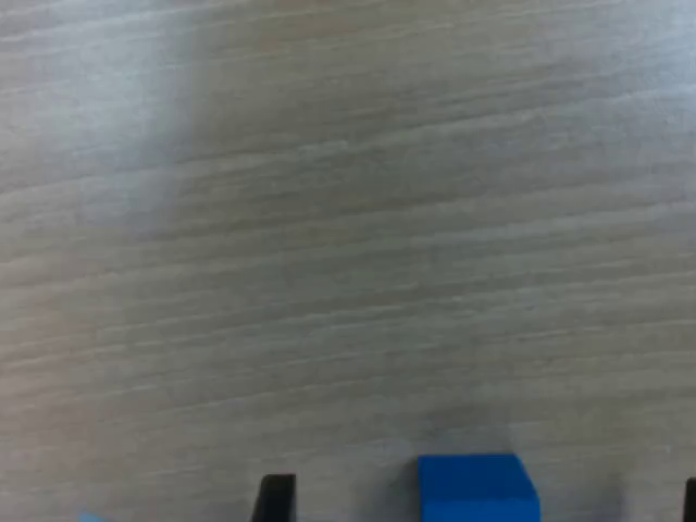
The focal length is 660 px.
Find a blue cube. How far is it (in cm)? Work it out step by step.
Pixel: (464, 488)
Opposite edges: (420, 487), (533, 487)
Size in pixels = 533 - 420 = 113 px
Real size ≈ 2.5 cm
Distance from the camera = focal length · real size / size in pixels = 660 · 2.5 / 113 = 14.6 cm
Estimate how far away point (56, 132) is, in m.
0.164
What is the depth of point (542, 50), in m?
0.158
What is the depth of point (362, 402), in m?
0.169
